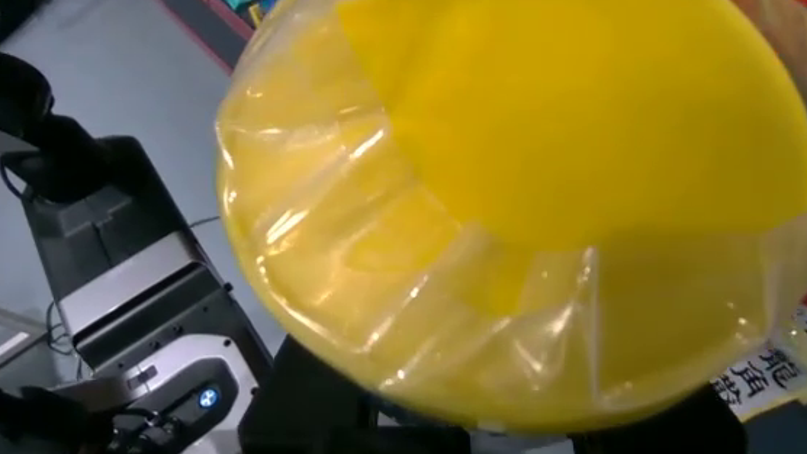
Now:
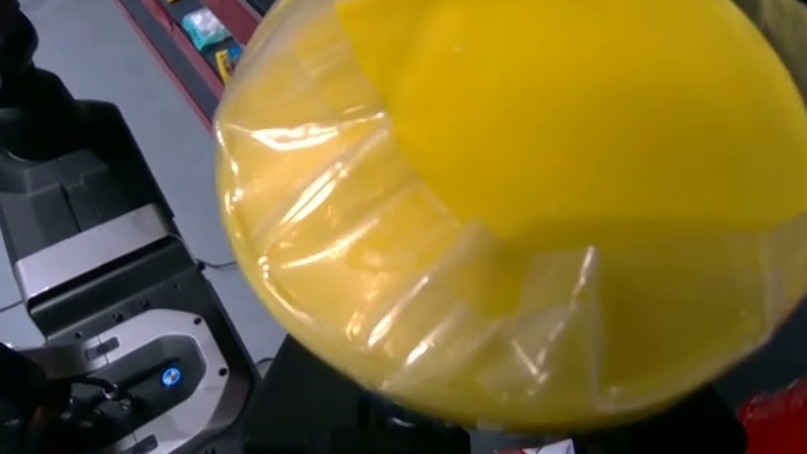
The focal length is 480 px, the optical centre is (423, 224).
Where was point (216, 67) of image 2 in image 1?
[251, 19]
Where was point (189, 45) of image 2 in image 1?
[225, 9]
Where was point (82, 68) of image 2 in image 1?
[131, 63]
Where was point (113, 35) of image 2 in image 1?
[155, 30]
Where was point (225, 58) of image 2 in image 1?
[258, 11]
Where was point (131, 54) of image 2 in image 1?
[172, 44]
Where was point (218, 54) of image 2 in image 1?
[251, 8]
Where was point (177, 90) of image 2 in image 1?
[216, 70]
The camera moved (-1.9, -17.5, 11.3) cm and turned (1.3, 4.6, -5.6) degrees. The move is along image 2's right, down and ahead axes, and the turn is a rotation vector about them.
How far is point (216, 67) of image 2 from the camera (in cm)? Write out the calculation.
Same point in image 1: (251, 19)
Lens distortion: small
Corrected for the turn = (251, 19) rotated by (-1.3, -4.6, 5.6) degrees = (229, 8)
Parallax in y = 8 - 67 = -59 px
Pixels from centre = 8 - 224 = -216 px
Depth = (focal length * move down - pixels from centre * move ahead) / parallax = (480 * (-17.5) - (-216) * 11.3) / (-59) = (-8400 - (-2440.8)) / (-59) = -5959.2 / (-59) = 101.0 cm
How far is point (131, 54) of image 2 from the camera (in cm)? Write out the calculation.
Same point in image 1: (172, 44)
Lens distortion: small
Corrected for the turn = (172, 44) rotated by (-1.3, -4.6, 5.6) degrees = (143, 22)
Parallax in y = 22 - 54 = -32 px
Pixels from centre = 22 - 224 = -202 px
Depth = (focal length * move down - pixels from centre * move ahead) / parallax = (480 * (-17.5) - (-202) * 11.3) / (-32) = (-8400 - (-2282.6)) / (-32) = -6117.4 / (-32) = 191.2 cm
